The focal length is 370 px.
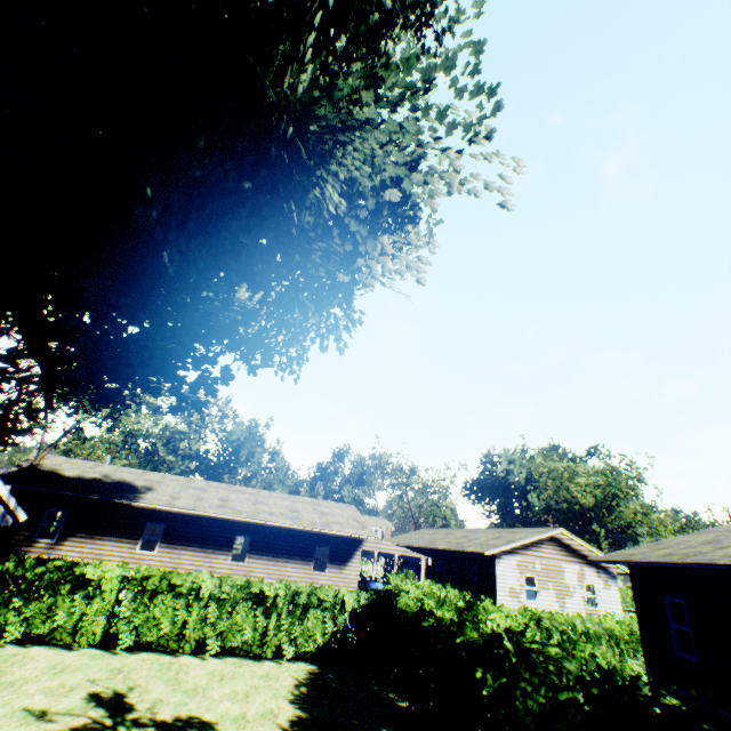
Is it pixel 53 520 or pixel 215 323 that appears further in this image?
pixel 53 520

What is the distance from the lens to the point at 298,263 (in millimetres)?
10250

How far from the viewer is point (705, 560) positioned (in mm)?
9195

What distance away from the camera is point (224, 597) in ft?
41.1

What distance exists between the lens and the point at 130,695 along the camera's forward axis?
340 inches

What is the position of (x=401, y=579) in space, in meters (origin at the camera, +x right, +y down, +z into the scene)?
(1.22, 7.24, 12.36)

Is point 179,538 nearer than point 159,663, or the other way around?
point 159,663

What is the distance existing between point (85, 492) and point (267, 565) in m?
10.9

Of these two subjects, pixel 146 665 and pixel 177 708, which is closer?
pixel 177 708

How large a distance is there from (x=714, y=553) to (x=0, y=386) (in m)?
18.4

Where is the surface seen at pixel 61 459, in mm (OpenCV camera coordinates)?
(-20417, 6320, 24516)

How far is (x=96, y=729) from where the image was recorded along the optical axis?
23.2ft

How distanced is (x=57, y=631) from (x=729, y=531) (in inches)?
877

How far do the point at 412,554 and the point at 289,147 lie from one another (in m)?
25.8

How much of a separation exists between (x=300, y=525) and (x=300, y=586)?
858 cm

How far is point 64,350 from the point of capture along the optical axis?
41.9 feet

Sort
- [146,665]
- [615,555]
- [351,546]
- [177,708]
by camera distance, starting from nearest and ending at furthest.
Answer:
[177,708] < [146,665] < [615,555] < [351,546]

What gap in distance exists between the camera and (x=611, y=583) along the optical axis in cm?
2625

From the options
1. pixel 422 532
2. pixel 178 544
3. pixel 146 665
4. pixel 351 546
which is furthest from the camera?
pixel 422 532

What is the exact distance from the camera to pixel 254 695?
31.3ft

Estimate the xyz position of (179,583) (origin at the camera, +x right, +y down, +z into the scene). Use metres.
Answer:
(-6.09, 7.13, 11.98)

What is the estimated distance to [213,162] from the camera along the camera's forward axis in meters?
4.73

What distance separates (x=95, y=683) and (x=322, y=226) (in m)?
12.9
